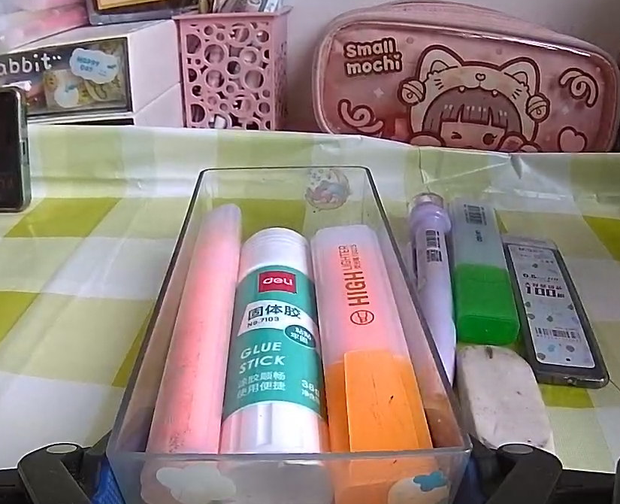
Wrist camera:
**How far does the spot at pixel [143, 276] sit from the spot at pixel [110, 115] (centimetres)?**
Around 12 cm.

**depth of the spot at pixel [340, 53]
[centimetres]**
Around 35 cm.

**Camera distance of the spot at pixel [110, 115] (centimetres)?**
Around 31 cm.

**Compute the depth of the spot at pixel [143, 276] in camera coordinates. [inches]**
Around 9 in.

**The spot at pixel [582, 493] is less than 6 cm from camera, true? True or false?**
False.

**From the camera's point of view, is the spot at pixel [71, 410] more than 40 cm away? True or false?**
False.

